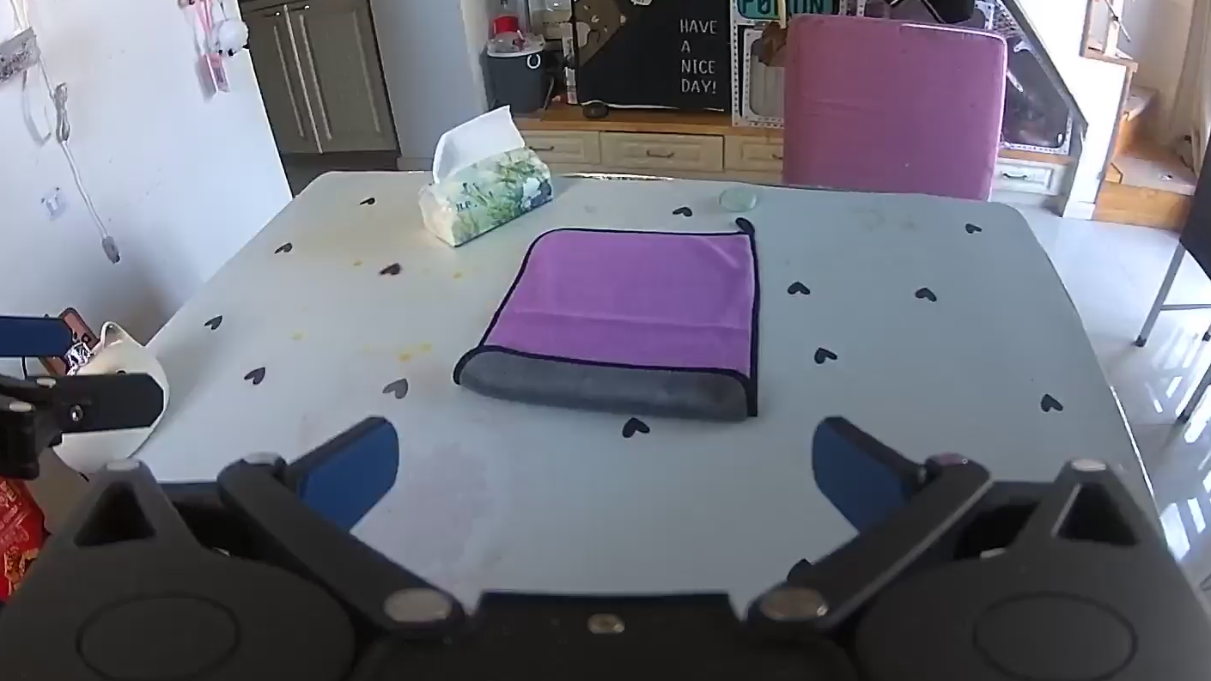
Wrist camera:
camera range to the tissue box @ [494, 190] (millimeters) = 849
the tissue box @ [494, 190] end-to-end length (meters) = 0.187
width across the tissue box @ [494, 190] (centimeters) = 9.3
